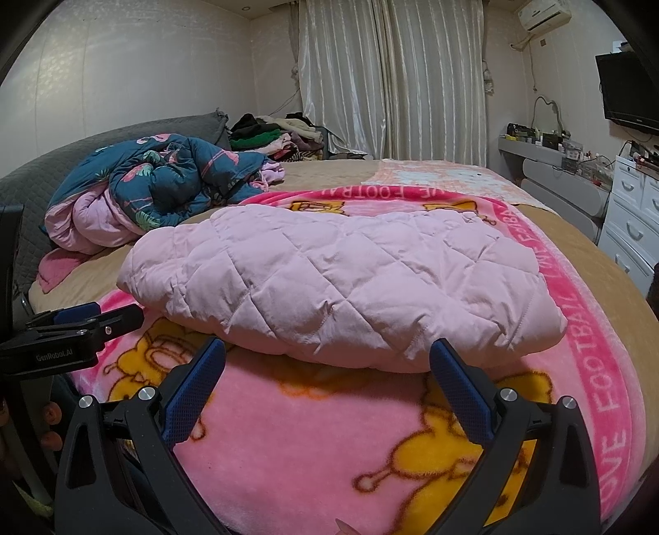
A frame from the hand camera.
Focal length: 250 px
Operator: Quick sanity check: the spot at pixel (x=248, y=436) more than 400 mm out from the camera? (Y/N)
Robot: N
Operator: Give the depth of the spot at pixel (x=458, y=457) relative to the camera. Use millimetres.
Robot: around 144 mm
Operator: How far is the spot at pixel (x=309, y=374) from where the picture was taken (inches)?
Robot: around 9.7 in
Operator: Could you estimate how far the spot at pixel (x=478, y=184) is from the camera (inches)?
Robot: around 36.8 in
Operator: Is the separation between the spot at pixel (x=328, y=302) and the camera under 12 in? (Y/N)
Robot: Y
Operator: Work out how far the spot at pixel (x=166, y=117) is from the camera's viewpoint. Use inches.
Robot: around 59.1 in
